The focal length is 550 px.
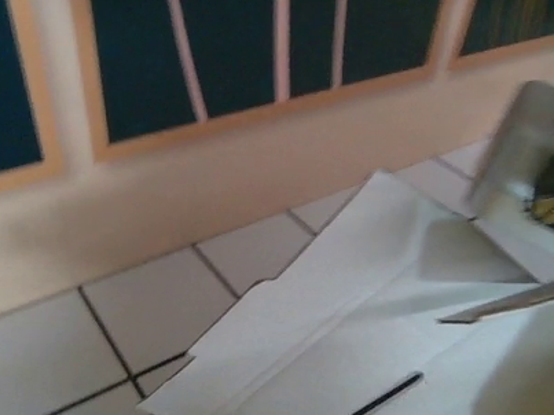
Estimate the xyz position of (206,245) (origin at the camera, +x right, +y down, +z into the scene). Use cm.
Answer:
(-6.0, 3.2, 45.9)

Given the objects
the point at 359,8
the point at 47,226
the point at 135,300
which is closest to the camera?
the point at 47,226

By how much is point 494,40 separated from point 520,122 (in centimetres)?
50.9

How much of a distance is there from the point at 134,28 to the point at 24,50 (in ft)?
0.216

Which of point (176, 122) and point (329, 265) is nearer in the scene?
point (329, 265)

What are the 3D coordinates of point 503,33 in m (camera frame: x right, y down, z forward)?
(0.225, -0.172, 0.567)

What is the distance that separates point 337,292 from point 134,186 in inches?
10.03

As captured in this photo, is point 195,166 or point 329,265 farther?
point 195,166

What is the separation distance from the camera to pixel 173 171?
16.05 inches

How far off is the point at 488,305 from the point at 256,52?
288 mm

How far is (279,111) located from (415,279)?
0.296 meters

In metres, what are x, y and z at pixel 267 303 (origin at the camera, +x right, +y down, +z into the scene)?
(-0.003, 0.032, 0.178)

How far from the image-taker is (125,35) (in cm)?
33.5

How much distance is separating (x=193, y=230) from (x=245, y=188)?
5.6 centimetres

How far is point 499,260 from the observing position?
154 mm

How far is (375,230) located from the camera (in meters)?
0.163

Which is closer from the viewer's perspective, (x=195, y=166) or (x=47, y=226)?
(x=47, y=226)

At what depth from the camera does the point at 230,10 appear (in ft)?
1.212

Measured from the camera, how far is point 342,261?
0.553ft

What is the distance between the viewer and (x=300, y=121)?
18.14 inches

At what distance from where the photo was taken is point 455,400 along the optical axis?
17.1 cm

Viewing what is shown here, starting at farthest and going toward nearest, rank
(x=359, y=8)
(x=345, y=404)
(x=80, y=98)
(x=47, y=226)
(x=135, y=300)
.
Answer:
1. (x=359, y=8)
2. (x=135, y=300)
3. (x=47, y=226)
4. (x=80, y=98)
5. (x=345, y=404)

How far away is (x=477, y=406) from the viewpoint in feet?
0.551
